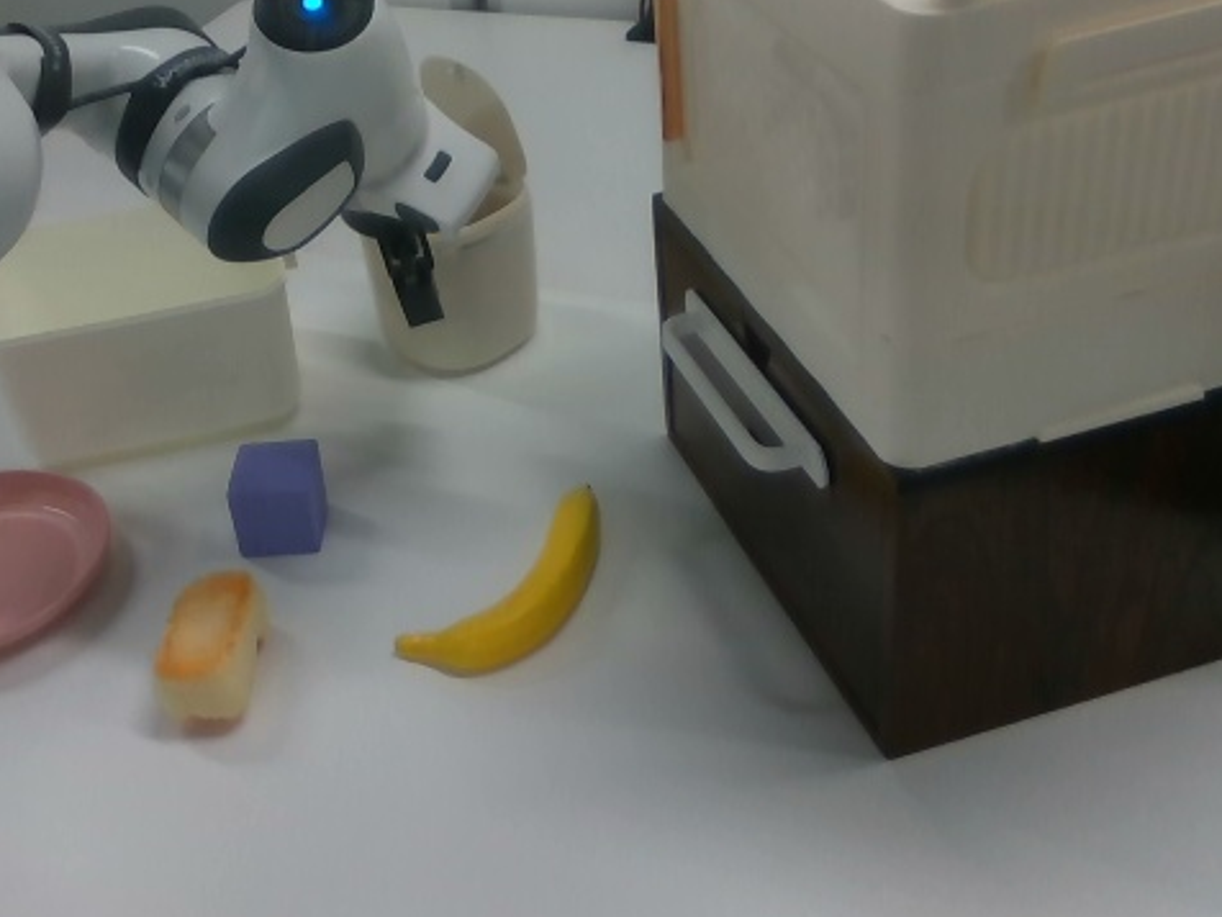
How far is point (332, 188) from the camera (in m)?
0.92
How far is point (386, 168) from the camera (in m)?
0.98
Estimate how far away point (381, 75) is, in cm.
90.7
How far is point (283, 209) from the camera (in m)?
0.90
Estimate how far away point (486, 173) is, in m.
1.00
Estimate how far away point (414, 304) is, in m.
1.10
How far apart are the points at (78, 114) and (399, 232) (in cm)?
24.7
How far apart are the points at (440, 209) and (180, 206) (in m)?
0.17
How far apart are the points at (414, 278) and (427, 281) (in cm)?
0.9
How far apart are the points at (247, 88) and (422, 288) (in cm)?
24.6
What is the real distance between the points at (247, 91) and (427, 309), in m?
0.28
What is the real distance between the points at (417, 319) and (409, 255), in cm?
5.4
